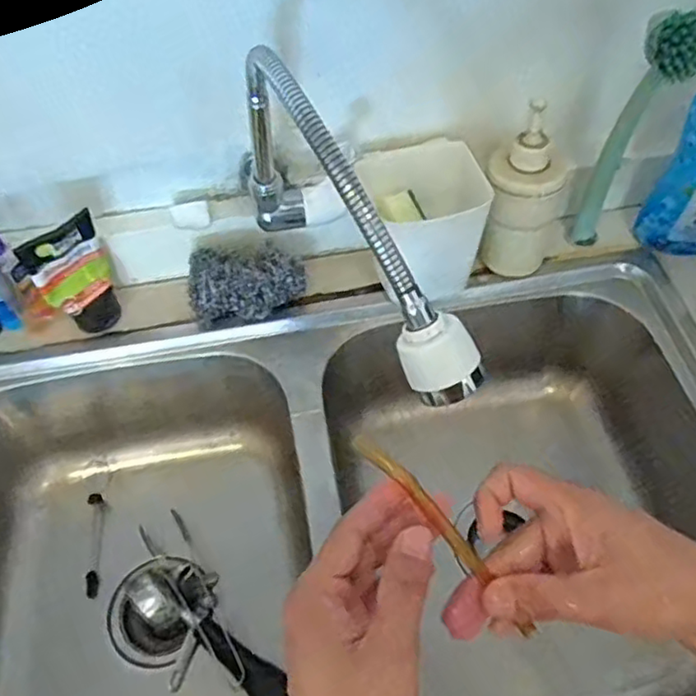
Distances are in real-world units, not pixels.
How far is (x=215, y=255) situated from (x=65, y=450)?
0.30m

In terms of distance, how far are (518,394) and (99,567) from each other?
529mm

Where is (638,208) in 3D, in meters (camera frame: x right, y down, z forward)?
(0.326, -0.157, 0.721)

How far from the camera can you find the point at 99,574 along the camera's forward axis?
2.336 feet

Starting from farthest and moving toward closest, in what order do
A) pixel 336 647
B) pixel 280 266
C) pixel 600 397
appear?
pixel 600 397 > pixel 280 266 > pixel 336 647

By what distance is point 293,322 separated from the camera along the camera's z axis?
0.68 metres

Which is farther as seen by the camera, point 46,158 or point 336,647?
point 46,158

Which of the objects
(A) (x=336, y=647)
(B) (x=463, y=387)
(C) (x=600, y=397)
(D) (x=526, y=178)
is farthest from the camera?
(C) (x=600, y=397)

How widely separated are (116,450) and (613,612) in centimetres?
61.8

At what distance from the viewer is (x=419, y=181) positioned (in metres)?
0.63

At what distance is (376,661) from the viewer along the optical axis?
28.8cm

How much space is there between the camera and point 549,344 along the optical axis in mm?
751

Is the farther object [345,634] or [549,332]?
[549,332]

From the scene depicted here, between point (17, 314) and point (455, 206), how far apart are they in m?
0.46

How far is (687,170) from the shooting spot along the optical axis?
62.4 cm

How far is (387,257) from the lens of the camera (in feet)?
1.28

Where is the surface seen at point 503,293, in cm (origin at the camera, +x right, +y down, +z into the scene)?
(16.5, -5.8, 68.4)

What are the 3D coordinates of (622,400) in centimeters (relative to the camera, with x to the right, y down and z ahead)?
(30.2, 5.7, 70.6)

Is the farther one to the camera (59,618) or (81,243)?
(59,618)

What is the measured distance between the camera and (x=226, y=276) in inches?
24.89

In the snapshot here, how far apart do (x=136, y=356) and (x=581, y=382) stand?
49.9cm

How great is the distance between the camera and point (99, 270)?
2.128ft

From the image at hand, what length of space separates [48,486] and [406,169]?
525mm
